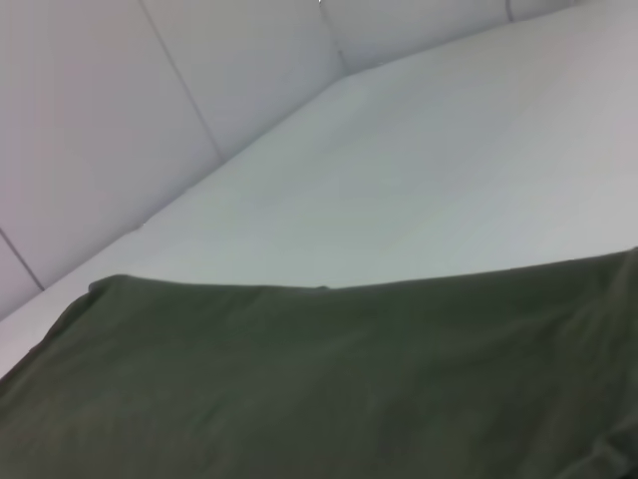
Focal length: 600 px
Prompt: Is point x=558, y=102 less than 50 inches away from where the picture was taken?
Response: Yes

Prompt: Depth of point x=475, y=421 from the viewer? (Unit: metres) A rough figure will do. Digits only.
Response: 0.29

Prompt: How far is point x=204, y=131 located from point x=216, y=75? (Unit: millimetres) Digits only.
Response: 106

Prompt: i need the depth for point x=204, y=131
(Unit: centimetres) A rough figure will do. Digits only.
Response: 106

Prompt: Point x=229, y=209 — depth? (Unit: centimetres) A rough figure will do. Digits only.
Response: 80

